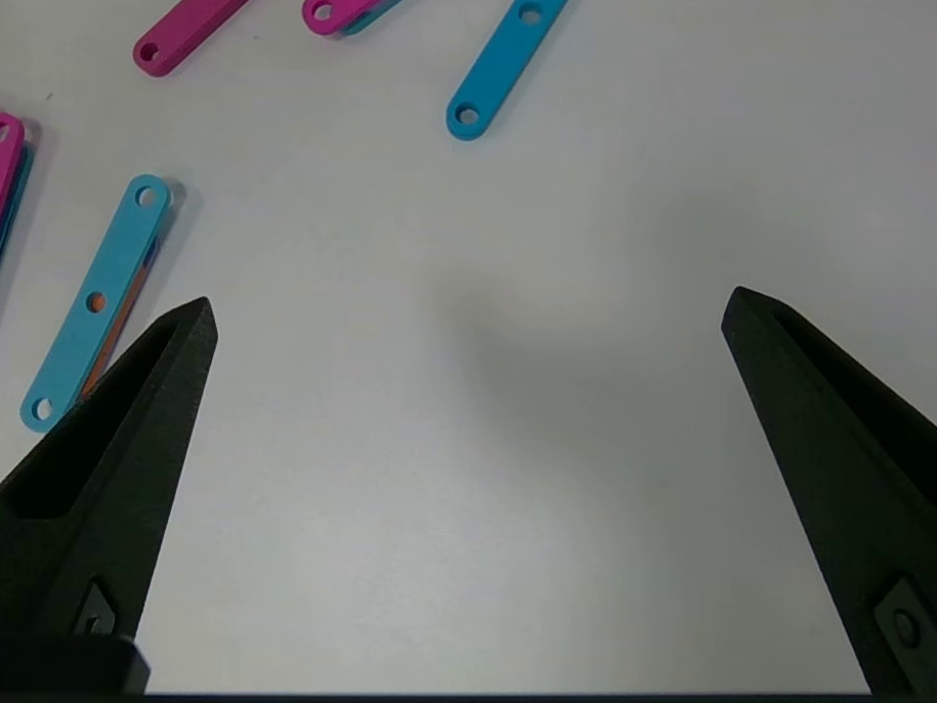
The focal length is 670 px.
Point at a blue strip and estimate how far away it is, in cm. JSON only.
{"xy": [133, 230], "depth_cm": 28.5}
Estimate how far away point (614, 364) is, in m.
0.26
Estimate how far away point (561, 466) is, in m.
0.25
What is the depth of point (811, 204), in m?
0.25
